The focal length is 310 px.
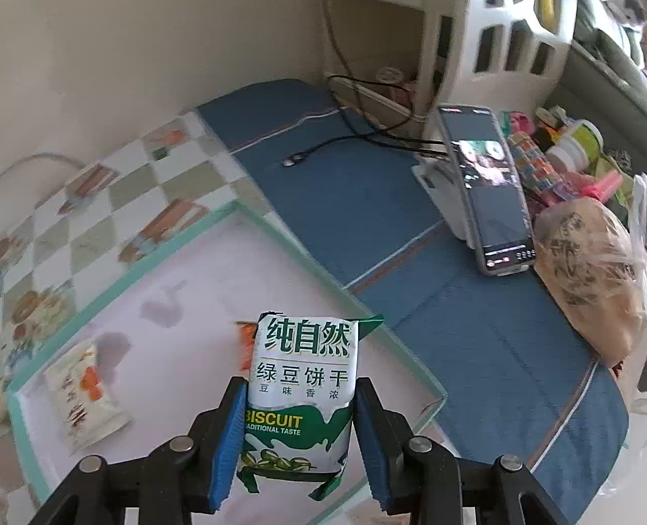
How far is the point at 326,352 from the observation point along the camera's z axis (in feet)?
0.359

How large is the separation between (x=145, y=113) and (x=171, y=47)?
4.41 inches

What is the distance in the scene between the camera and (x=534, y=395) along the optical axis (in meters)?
0.195

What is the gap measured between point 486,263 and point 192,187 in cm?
29.9

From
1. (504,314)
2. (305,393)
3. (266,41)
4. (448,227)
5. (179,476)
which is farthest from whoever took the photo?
(266,41)

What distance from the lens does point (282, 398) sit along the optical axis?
10.0 cm

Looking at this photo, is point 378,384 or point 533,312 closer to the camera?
point 378,384

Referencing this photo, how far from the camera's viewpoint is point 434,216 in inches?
11.46

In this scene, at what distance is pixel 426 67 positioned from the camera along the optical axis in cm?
32.8

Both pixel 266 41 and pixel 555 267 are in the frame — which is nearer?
pixel 555 267

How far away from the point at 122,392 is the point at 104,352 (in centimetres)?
4.1

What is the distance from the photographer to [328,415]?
0.097 metres

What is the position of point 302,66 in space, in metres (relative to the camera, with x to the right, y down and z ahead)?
(-0.029, -0.356, 0.485)

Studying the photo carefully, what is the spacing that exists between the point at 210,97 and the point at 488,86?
408 mm

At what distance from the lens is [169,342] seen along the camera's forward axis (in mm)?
216

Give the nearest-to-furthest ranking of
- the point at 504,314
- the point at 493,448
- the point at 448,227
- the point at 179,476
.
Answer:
the point at 179,476
the point at 493,448
the point at 504,314
the point at 448,227

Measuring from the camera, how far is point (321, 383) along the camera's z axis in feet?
0.338

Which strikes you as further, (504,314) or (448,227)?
(448,227)

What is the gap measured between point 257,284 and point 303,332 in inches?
5.46

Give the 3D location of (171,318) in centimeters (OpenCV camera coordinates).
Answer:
(-12.2, 4.3, 22.7)

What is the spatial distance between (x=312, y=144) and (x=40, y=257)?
364mm

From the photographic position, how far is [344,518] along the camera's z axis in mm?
151

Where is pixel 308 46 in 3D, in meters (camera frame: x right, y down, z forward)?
(-0.016, -0.388, 0.459)
